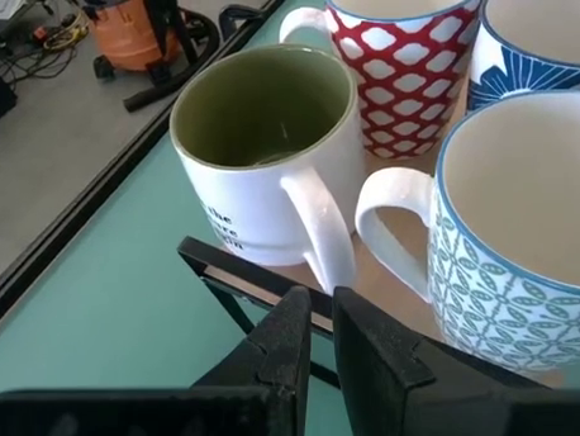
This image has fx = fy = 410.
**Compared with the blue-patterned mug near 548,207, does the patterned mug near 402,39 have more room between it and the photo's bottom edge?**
yes

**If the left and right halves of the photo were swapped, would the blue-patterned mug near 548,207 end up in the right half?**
no

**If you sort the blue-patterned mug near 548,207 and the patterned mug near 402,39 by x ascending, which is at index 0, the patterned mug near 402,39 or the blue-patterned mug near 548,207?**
the patterned mug

